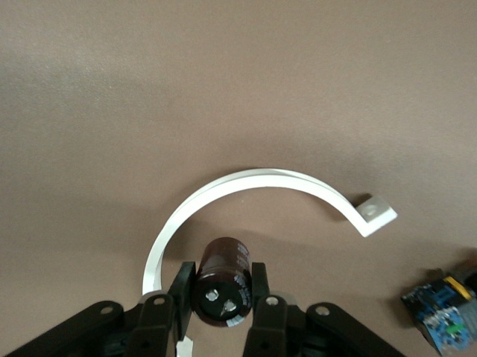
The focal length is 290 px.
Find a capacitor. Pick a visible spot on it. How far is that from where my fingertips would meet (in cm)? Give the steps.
Where the fingertips would meet: pixel (222, 290), depth ≈ 16.4 cm
Capacitor: pixel (220, 303), depth ≈ 13.9 cm
Forward = object depth - fingertip depth = 13.9 - 16.4 = -2.5 cm
Right of the fingertips ≈ 0.1 cm
Down from the fingertips ≈ -0.4 cm
Total distance = √(forward² + right² + down²) = √((-2.5)² + 0.1² + (-0.4)²) = 2.5 cm
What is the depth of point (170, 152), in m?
0.188
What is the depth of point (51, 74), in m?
0.175
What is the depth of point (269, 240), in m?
0.204
